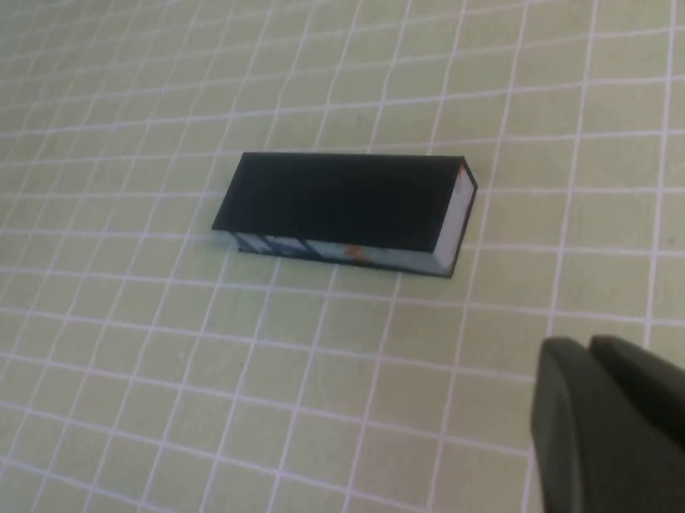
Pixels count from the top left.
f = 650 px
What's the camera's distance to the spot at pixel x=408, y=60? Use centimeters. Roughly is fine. 50 centimeters
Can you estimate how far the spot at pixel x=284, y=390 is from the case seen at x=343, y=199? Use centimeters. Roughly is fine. 13 centimeters
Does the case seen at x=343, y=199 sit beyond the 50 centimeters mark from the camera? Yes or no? No
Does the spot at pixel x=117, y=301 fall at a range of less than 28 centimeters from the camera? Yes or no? No
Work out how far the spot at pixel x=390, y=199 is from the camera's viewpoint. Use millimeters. 407 millimeters
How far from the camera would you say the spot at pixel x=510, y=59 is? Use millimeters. 464 millimeters
